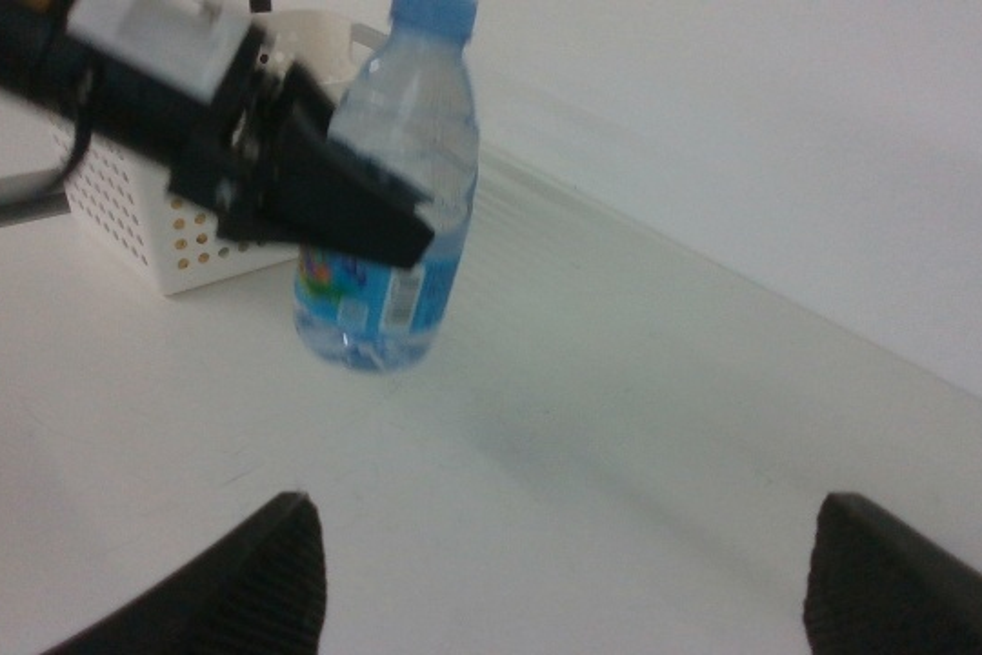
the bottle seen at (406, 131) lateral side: Left
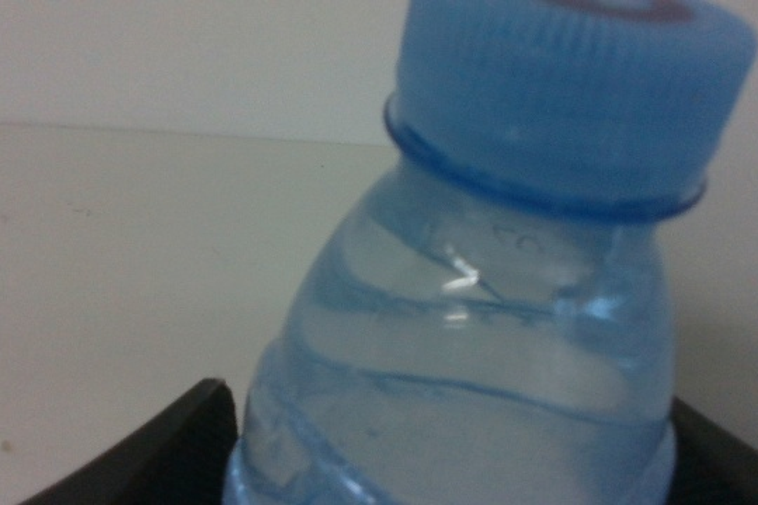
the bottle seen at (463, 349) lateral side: Right
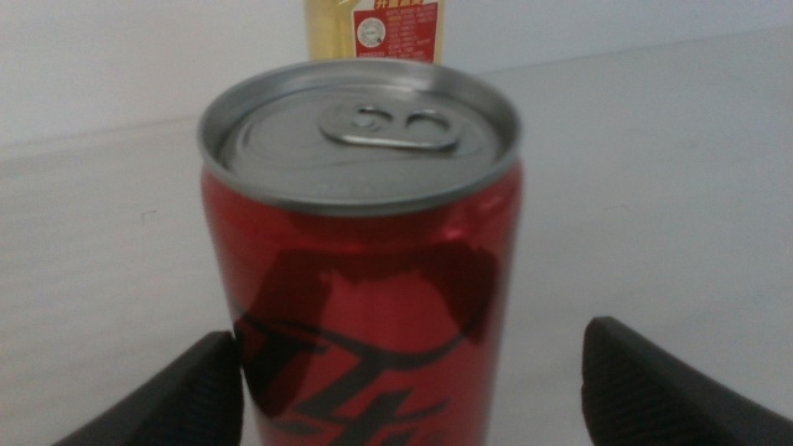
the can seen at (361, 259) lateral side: Left
